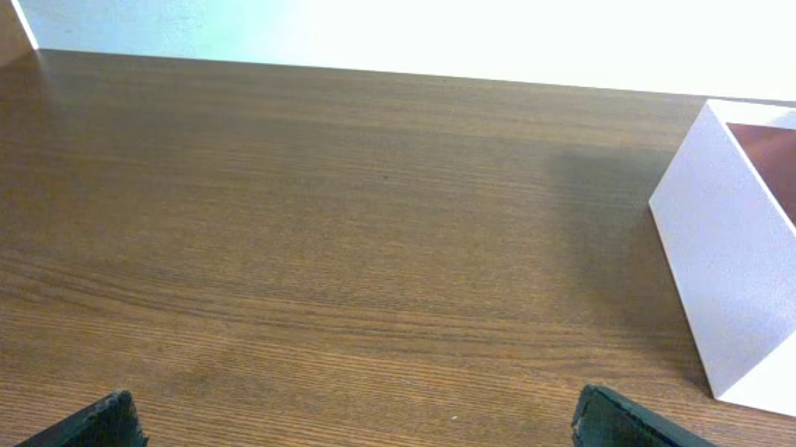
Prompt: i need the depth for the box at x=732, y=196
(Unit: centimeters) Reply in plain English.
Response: The box at x=732, y=196 lies at roughly 27.3 cm from the camera.

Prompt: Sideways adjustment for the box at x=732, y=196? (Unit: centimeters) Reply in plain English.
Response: Centering the tool tip on the box at x=732, y=196 calls for a sideways translation of 22.3 cm to the right.

